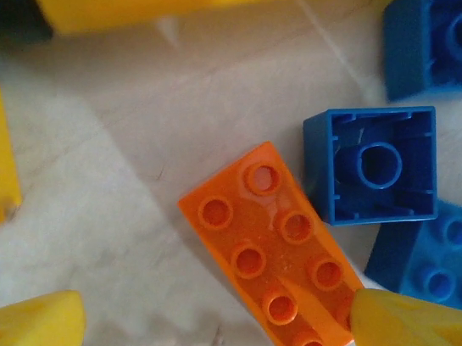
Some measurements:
1. If the blue brick @ (x=344, y=175) is going to bump into the orange brick @ (x=258, y=225) by moving sideways, it has to move which way in the picture, right or left?
Options: left | right
left
2. Which way do you tap the blue brick @ (x=344, y=175), left or right in this view, to open the gap between it and the orange brick @ (x=258, y=225)?
Options: right | left
right
